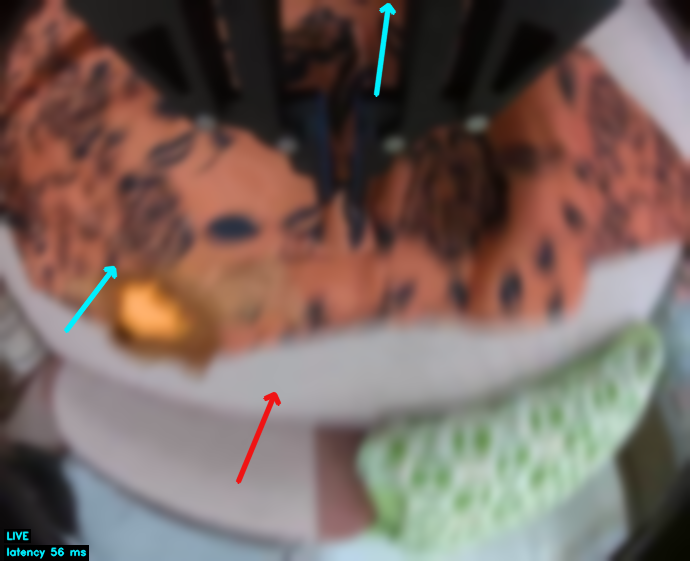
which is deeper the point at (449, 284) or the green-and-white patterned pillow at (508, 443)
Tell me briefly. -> The green-and-white patterned pillow at (508, 443), by depth.
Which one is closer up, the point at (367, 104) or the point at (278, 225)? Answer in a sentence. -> The point at (367, 104) is nearer the lens.
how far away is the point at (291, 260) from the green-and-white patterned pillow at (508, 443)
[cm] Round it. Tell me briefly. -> 32 cm
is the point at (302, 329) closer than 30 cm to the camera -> yes
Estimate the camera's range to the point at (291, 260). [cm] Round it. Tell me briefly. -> Roughly 14 cm from the viewpoint.
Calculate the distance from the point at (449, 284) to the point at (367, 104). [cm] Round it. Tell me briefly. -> About 11 cm, straight-line.
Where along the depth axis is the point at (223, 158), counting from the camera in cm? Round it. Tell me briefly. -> 11 cm.
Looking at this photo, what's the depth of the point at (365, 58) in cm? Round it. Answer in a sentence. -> The camera is 9 cm from the point at (365, 58).
